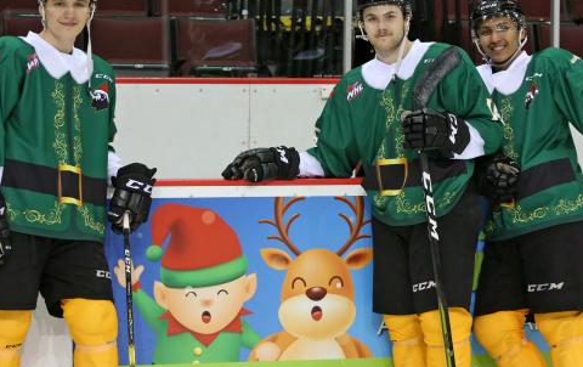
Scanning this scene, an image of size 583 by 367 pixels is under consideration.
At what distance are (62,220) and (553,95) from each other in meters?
1.33

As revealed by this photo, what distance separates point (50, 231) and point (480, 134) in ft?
3.62

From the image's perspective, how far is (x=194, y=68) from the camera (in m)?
10.1

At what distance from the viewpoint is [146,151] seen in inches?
383

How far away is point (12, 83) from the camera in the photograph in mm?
5462

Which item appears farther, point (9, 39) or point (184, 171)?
point (184, 171)

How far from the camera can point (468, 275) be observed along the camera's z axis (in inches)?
230

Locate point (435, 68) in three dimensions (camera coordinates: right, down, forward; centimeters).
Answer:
(36, -29, 581)

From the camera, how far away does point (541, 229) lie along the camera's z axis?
591 centimetres

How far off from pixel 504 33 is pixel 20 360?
5.05 ft

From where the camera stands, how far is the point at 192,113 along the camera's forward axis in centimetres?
978

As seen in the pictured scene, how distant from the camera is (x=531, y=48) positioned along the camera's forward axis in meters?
10.8

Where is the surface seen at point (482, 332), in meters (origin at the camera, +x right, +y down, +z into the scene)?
(0.51, 0.39, 6.11)

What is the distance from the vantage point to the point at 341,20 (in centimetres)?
1045

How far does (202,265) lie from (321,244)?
0.33 meters

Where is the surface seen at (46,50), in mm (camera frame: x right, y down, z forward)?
(-595, -323, 5614)

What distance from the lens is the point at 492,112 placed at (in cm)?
589

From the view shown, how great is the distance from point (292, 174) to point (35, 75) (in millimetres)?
904

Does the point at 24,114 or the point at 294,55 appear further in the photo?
the point at 294,55

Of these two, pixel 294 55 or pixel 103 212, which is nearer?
pixel 103 212

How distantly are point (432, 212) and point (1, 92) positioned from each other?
1082 millimetres
